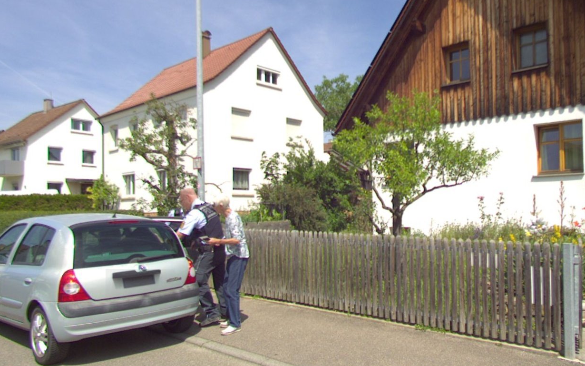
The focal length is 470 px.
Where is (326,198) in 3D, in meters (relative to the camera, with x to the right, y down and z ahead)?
(1.20, 0.52, 16.23)

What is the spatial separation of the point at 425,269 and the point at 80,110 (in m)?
40.7

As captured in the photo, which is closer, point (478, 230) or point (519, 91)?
point (478, 230)

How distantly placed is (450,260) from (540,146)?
28.2ft

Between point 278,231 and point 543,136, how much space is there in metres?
8.66

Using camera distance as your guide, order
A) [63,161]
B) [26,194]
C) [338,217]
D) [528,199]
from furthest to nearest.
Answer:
[63,161]
[26,194]
[338,217]
[528,199]

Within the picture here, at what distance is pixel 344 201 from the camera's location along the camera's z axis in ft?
51.3

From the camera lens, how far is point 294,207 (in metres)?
14.5

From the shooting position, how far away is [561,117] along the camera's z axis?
36.7 ft

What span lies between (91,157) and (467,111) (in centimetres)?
3721

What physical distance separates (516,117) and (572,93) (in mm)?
1464

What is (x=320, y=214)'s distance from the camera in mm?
14848

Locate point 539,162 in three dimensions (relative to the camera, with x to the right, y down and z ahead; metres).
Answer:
(6.43, -0.54, 11.72)

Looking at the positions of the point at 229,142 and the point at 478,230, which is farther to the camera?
the point at 229,142

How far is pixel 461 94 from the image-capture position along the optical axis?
13144 millimetres

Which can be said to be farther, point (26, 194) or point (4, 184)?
point (4, 184)

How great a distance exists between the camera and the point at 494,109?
12470 millimetres

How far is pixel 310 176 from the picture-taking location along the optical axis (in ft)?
50.2

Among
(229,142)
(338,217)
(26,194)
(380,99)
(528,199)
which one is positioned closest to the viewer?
(528,199)

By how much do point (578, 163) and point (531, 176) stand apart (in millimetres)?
1153

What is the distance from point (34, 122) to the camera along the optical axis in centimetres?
4336

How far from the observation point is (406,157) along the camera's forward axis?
22.2 feet

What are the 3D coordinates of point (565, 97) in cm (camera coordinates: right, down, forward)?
(675, -206, 1110)
